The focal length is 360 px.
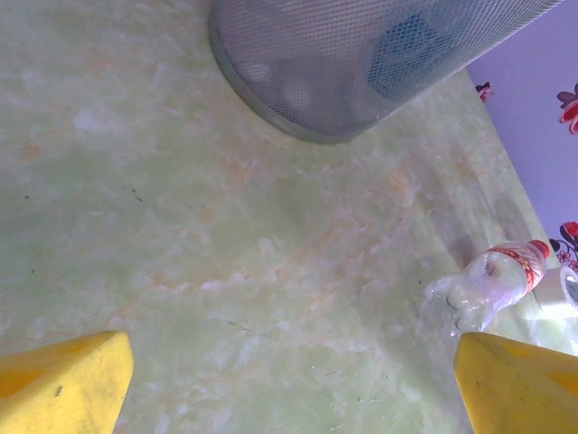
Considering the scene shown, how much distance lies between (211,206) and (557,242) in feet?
2.043

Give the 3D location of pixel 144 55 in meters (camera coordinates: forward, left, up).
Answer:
(0.300, 0.123, 0.137)

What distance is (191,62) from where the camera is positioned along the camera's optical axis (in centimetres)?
32.3

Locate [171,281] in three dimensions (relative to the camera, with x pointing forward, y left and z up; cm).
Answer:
(24.9, 8.3, -4.6)

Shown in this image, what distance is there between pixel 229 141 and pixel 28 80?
150 millimetres

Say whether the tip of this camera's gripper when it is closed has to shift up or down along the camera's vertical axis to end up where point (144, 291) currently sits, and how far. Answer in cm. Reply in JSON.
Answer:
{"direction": "down", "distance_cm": 2.1}

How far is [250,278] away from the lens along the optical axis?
0.281 m

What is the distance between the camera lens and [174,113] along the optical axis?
296 mm

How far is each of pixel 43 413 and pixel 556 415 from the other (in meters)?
0.090

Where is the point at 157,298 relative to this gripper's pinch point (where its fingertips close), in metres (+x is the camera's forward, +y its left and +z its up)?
(0.145, 0.090, -0.026)

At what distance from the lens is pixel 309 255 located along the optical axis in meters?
0.318

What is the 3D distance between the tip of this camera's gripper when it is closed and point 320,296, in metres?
0.219

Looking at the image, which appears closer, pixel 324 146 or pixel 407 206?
pixel 324 146

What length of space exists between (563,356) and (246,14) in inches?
12.27

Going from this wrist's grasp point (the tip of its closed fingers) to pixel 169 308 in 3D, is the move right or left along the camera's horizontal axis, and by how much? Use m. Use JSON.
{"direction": "left", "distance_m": 0.083}

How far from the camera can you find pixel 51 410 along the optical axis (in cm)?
6.4

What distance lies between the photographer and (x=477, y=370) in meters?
0.085

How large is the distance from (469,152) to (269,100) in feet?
1.171

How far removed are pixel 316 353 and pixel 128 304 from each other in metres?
0.150

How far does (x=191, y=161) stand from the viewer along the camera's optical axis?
0.289 meters

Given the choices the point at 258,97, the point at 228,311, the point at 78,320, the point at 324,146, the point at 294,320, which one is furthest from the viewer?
the point at 324,146

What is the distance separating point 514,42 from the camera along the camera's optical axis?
0.617 m

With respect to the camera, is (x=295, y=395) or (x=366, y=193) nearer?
(x=295, y=395)

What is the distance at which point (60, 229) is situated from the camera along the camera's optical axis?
0.737 feet

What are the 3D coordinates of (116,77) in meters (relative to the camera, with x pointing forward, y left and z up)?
(0.280, 0.137, 0.111)

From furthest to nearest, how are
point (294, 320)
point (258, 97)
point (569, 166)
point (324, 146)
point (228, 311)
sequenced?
point (569, 166) > point (324, 146) > point (258, 97) > point (294, 320) > point (228, 311)

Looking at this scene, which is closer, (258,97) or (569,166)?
(258,97)
